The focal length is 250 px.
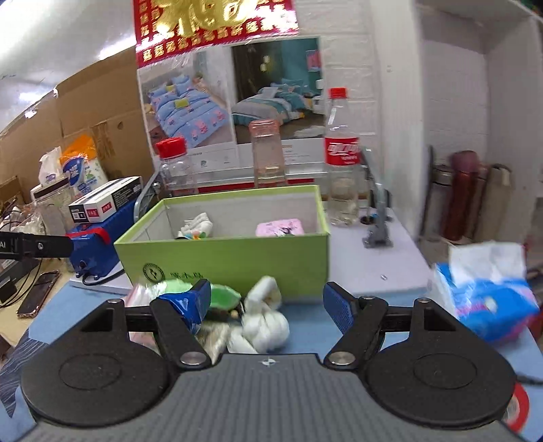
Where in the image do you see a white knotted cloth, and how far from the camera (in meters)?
(264,322), 0.247 meters

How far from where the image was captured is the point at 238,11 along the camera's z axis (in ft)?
1.30

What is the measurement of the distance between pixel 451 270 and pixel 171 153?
470 mm

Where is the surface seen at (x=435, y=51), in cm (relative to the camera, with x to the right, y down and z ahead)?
(38.0, -39.3, 38.4)

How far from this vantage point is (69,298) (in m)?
0.36

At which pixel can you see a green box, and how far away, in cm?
(238, 262), 28.9 cm

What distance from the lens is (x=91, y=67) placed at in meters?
0.46

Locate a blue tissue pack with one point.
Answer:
[488, 292]

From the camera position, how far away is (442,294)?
0.731 feet

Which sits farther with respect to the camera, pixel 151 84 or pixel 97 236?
pixel 151 84

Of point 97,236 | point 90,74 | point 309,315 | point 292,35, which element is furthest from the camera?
point 90,74

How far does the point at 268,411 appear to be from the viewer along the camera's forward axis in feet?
0.13

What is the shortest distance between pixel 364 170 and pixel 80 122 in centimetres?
72.5

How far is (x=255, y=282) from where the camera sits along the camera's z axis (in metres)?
0.30

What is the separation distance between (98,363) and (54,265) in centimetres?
67.9

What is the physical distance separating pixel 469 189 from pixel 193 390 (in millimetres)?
676

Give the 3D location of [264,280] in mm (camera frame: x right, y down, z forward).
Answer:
(-5, 62, 266)

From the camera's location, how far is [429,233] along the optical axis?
21.96 inches

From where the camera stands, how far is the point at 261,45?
1.402 ft

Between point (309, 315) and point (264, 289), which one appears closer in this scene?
point (264, 289)

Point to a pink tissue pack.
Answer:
(279, 228)
